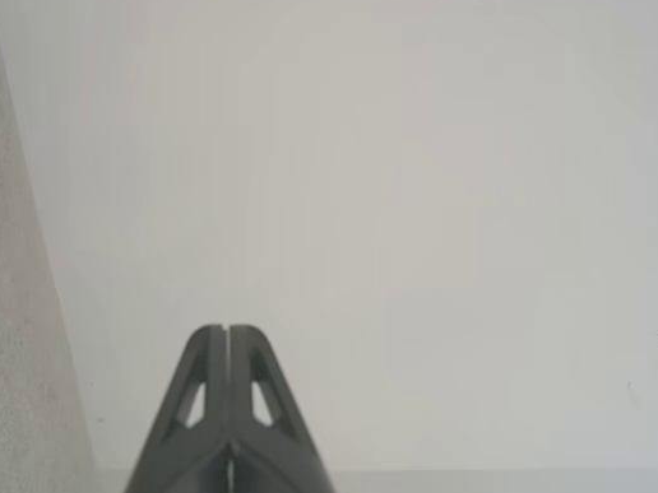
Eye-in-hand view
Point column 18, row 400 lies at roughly 31.8 cm from the camera.
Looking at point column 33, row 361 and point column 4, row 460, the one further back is point column 33, row 361.
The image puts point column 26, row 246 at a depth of 34.0 cm.
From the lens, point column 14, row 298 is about 32.0 cm away.
